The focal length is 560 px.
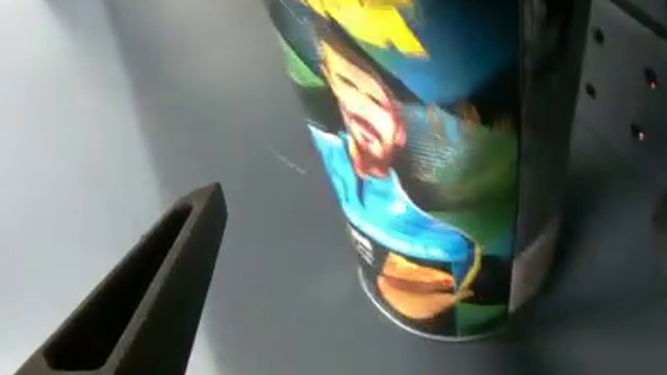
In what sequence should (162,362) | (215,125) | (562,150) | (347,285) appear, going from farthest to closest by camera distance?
(215,125) → (347,285) → (562,150) → (162,362)

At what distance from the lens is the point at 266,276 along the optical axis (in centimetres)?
22.5

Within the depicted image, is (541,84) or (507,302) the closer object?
(541,84)

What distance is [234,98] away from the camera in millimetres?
296

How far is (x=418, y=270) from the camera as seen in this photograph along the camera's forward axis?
0.154 m

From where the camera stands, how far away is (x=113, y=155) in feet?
0.952

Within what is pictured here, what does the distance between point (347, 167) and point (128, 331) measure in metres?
0.069

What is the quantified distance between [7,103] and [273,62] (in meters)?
0.151

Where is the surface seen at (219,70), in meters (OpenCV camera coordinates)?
(-0.059, -0.062, 0.311)

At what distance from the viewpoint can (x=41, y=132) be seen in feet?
1.031

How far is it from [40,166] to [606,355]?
27.1 cm

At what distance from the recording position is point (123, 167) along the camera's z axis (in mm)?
282

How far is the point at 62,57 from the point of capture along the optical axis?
0.351 m

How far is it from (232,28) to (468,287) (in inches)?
9.14

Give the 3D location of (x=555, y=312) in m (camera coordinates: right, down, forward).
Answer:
(0.077, 0.043, 0.184)

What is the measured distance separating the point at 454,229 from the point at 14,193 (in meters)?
0.238

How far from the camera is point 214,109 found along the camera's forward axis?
294mm

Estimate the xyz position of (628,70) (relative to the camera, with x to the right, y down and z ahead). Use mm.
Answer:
(97, -39, 177)

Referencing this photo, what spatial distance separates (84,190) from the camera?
0.917 ft

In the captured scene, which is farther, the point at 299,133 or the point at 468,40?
the point at 299,133

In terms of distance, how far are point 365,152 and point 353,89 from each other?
0.061 ft

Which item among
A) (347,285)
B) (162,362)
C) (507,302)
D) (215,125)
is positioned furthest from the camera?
(215,125)

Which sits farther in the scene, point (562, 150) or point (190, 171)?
point (190, 171)
